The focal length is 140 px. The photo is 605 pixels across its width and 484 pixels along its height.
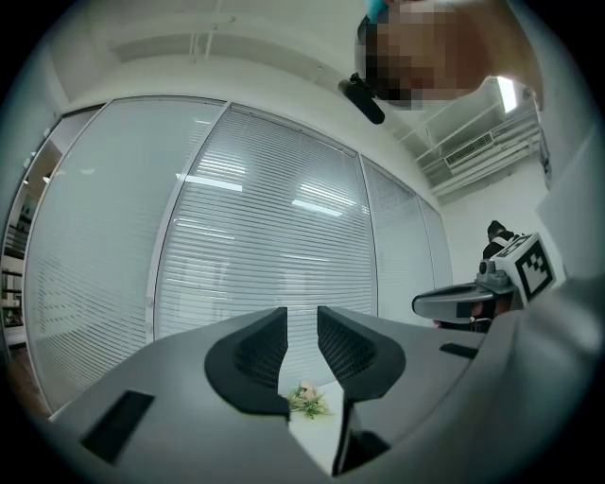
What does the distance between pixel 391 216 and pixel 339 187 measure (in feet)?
1.833

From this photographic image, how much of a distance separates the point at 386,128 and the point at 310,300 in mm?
2676

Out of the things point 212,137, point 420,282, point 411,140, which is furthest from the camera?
point 411,140

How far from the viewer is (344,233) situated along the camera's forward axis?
0.792m

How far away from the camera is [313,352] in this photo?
21.78 inches

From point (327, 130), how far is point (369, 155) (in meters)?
0.470

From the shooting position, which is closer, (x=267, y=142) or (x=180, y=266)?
(x=180, y=266)

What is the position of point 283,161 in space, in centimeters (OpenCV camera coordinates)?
(-11.2, -44.9, 73.7)

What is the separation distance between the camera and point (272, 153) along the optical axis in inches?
28.28

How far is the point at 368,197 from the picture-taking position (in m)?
0.966

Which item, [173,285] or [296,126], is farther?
[296,126]

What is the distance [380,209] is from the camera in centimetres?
101.2

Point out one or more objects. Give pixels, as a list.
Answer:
- sprig (307, 400)

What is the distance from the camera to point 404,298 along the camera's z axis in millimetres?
905

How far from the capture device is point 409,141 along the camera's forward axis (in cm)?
183.1

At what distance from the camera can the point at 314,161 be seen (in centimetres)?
84.5

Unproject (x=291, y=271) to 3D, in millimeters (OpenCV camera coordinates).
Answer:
(-50, 135, 610)

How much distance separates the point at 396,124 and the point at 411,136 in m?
0.378
